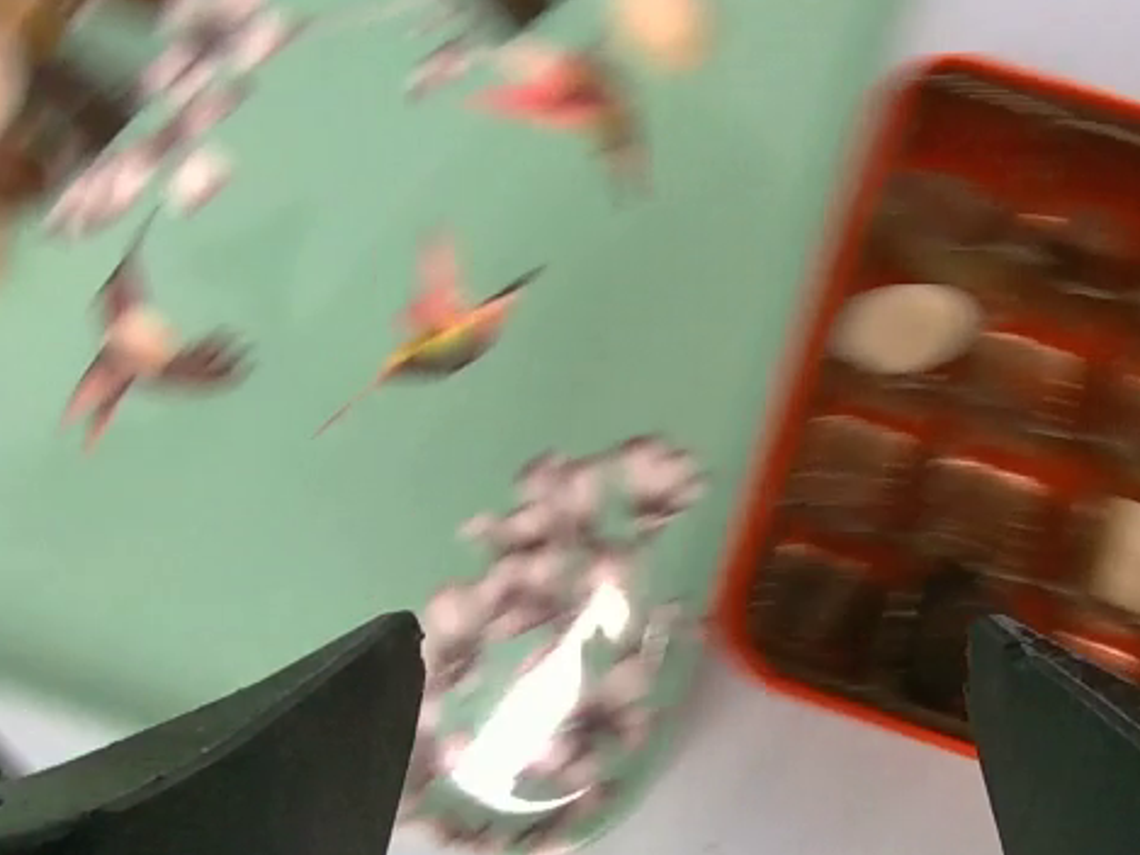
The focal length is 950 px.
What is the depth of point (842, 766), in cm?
29.3
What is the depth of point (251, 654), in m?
0.295
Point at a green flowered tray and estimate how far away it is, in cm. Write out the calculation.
Position in the image: (545, 236)
Endpoints: (55, 202), (759, 418)
Apparent span = sqrt((759 - 55)^2 + (418 - 202)^2) = 736 px
Real span ≈ 24.3 cm
Depth = focal length * real span / apparent span = 950 * 24.3 / 736 = 31.4 cm
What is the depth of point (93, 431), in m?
0.302
